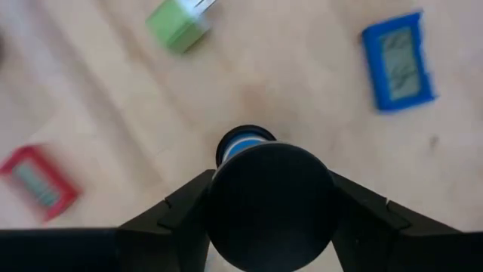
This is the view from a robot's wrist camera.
If the green plug started tipping sideways toward the black top cap @ (x=270, y=218), which side of the green plug, right or left as the camera sees it, would need a brace?
Options: left | right
right

Suppose you stand behind the camera facing the same way. Which shoulder, right or left, is the blue clock farther from?
Options: right | left
left

From the camera's view, to catch the black top cap @ (x=270, y=218) before it topples sideways into the blue clock, put the support on its left or right side?
Options: right | left
right

